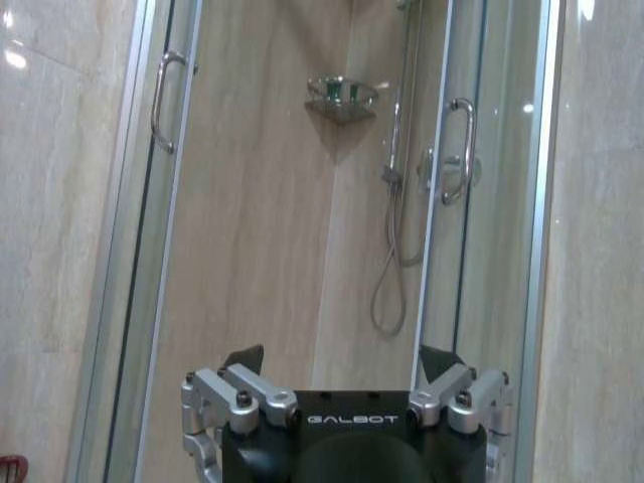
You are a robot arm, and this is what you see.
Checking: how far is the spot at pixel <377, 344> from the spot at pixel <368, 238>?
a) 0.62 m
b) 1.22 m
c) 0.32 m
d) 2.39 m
c)
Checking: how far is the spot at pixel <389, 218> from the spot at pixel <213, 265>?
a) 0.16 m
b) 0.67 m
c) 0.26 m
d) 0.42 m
b)
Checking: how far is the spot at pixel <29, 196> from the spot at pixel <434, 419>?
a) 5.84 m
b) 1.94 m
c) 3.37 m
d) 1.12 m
d)
